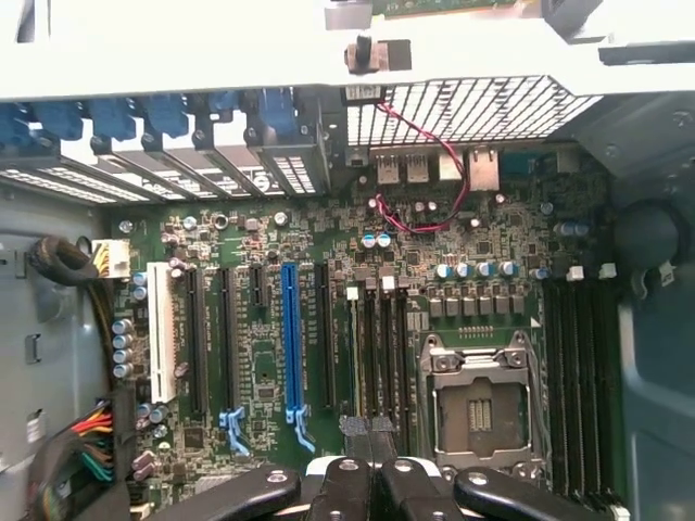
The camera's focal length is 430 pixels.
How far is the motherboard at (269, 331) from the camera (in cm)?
27.4
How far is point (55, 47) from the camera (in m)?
0.127
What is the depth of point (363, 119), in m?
0.199
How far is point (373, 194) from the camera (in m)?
0.277
